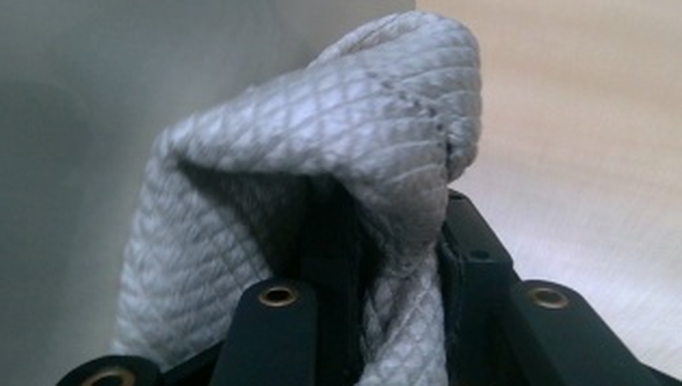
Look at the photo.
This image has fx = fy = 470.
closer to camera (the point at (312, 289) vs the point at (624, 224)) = point at (312, 289)
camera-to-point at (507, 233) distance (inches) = 5
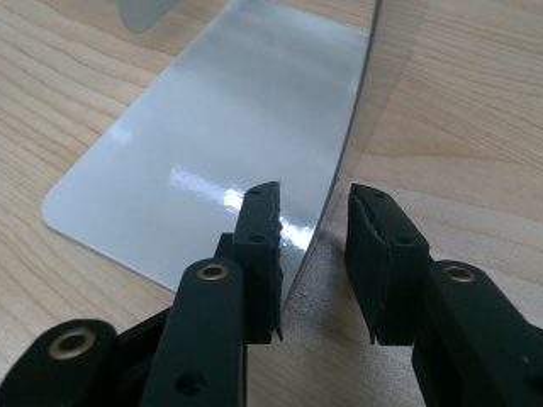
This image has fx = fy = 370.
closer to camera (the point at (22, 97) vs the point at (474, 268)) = point at (474, 268)
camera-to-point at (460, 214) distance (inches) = 5
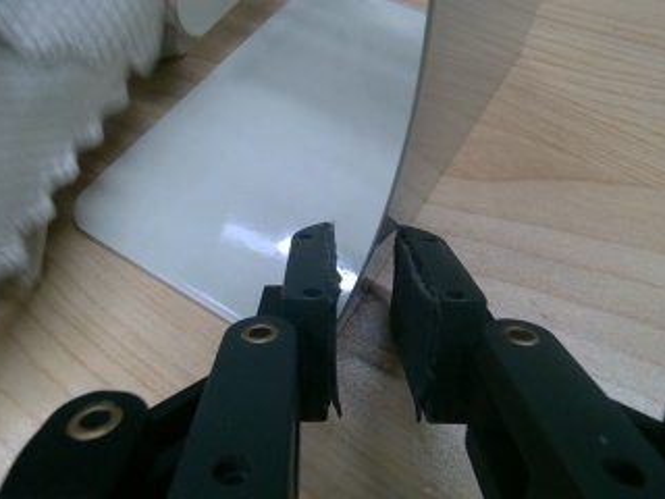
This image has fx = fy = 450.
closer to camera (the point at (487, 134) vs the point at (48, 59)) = point at (48, 59)
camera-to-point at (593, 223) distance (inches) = 5
